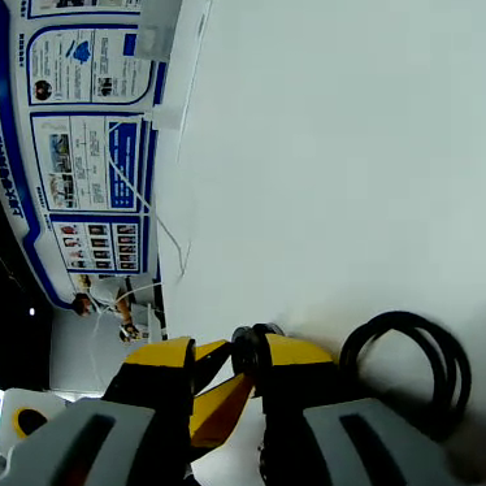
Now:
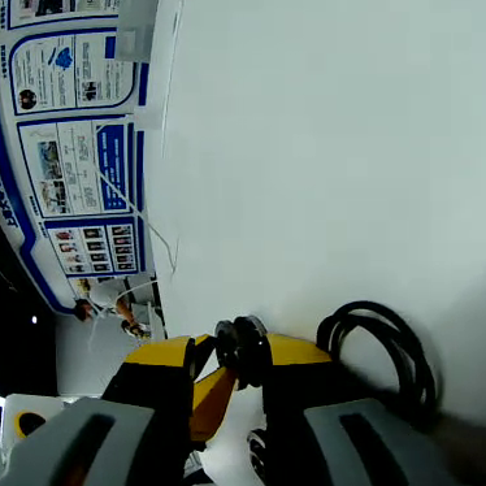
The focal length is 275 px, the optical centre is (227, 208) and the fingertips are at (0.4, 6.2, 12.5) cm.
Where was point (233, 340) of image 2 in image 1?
[252, 346]
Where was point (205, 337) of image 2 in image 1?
[223, 342]
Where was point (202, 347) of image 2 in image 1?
[217, 352]
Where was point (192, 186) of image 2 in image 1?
[212, 187]
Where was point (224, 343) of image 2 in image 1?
[242, 349]
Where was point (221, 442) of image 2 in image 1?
[231, 449]
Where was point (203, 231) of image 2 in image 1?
[221, 234]
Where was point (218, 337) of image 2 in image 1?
[236, 342]
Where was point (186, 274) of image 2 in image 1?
[197, 277]
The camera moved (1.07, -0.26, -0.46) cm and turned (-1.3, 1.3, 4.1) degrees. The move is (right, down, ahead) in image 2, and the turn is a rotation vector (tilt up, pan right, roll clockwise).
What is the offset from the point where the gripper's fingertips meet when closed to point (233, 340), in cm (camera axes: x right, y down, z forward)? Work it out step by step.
Same point in image 1: (252, 346)
Lens distortion: too large to triangulate
Depth ~ 12.3 cm
Right of the camera ~ 0.3 cm
Down from the camera ~ 6.4 cm
Offset = (right, down, depth) - fingertips = (0.3, 6.4, 12.3) - (0.4, 6.2, 12.5) = (-0.1, 0.2, -0.2) cm
Between the fingers? yes
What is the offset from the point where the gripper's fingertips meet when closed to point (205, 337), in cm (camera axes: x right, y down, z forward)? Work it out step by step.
Same point in image 1: (223, 342)
Lens distortion: too large to triangulate
Depth ~ 14.0 cm
Right of the camera ~ -1.2 cm
Down from the camera ~ 7.1 cm
Offset = (right, down, depth) - fingertips = (-1.2, 7.1, 14.0) - (0.4, 6.2, 12.5) = (-1.6, 0.9, 1.5) cm
Between the fingers? maybe
